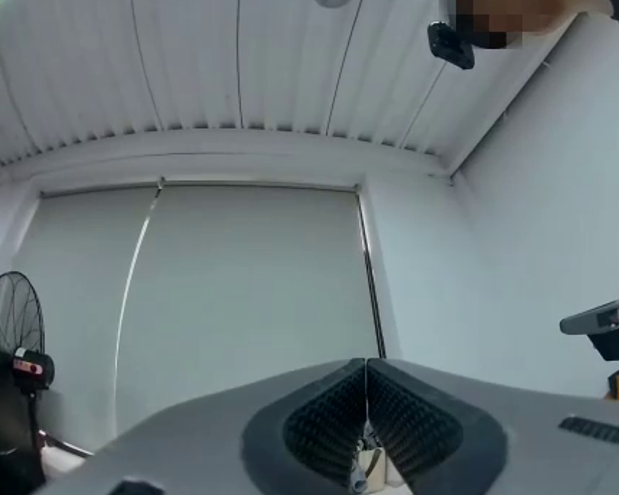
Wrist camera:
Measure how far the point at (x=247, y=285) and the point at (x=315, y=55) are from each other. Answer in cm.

153.7

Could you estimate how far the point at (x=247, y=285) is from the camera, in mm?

1426

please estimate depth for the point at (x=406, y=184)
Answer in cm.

177.6

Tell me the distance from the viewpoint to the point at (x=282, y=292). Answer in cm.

142.3

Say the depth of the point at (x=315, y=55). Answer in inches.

45.5

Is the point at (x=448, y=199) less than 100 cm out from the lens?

No.

